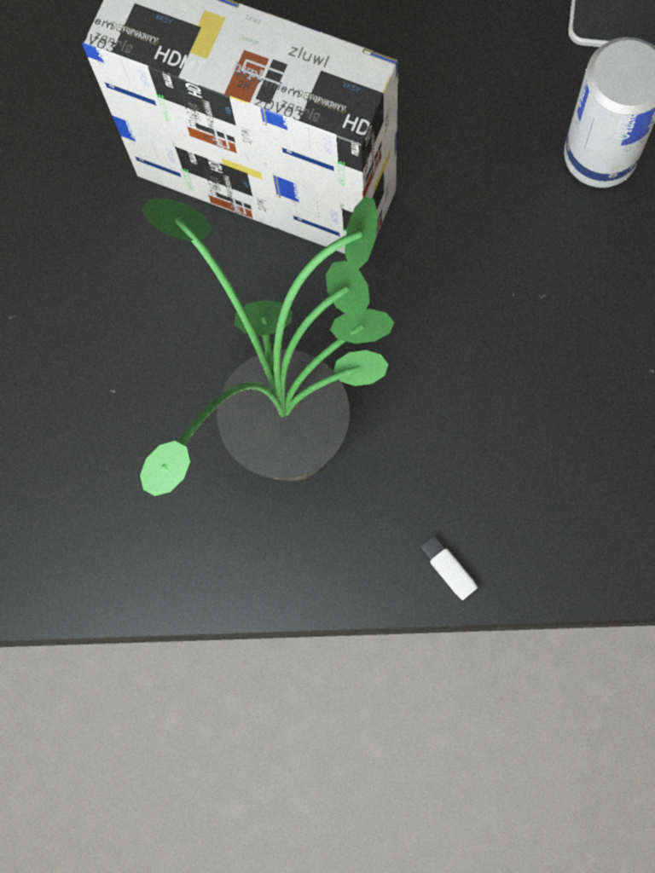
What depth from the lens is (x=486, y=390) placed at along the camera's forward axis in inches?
42.37

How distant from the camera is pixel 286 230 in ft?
3.62

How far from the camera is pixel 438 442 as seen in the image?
1.07 m

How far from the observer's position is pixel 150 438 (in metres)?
1.08

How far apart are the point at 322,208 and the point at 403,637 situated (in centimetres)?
96.9

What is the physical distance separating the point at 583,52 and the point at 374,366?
338 millimetres

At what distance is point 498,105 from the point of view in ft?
3.67

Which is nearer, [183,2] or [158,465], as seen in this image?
[158,465]

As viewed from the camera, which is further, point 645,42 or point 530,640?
point 530,640

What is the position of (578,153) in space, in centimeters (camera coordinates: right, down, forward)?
(17.3, -19.5, 106.7)

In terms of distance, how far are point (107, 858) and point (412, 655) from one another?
17.38 inches

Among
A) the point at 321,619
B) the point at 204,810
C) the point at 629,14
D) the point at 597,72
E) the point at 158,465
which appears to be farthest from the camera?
the point at 204,810

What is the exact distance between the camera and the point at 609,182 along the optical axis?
1090 mm

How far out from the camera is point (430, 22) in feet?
3.73

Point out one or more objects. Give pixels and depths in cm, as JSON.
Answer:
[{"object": "can", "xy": [612, 112], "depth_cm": 98.0}, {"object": "box", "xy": [249, 111], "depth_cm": 91.1}]

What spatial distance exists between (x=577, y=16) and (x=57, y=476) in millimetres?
500

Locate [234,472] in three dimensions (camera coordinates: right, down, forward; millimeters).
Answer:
(-65, 25, 1071)

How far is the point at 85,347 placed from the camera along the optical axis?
3.588ft
